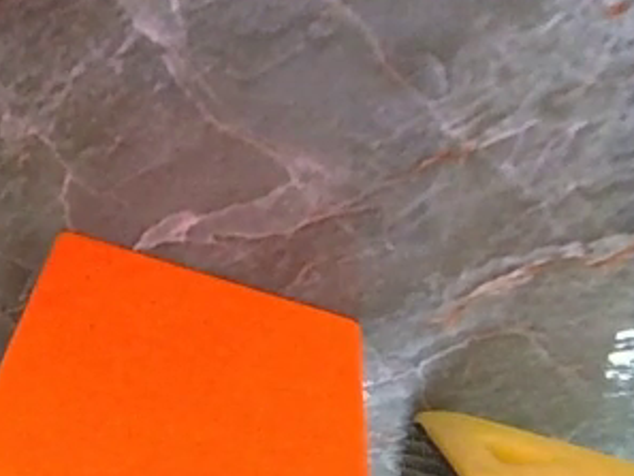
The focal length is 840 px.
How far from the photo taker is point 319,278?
0.08 metres

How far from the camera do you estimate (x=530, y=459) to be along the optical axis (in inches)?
3.31

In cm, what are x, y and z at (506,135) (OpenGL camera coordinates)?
(1.6, 0.9, -7.4)

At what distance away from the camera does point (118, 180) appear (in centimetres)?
7.7

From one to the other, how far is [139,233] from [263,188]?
0.01 meters

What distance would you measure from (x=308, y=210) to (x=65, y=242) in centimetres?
2.4

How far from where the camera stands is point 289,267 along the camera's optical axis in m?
0.08

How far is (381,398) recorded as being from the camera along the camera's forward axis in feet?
0.31

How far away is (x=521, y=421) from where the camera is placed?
9.5 centimetres

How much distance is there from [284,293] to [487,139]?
2.5 cm

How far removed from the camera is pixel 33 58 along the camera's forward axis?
0.07 metres

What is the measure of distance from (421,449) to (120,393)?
0.04 metres

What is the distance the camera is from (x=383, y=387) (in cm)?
9.3

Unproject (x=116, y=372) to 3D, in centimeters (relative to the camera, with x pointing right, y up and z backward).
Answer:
(-1.7, -1.2, -7.2)

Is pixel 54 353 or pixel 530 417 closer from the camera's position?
pixel 54 353

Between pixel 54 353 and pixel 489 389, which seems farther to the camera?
pixel 489 389

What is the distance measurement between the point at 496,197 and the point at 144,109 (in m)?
0.03

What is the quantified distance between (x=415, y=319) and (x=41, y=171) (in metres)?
0.04

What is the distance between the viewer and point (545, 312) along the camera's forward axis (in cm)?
8.6

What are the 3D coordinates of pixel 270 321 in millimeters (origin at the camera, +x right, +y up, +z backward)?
(-5, -8, -82)
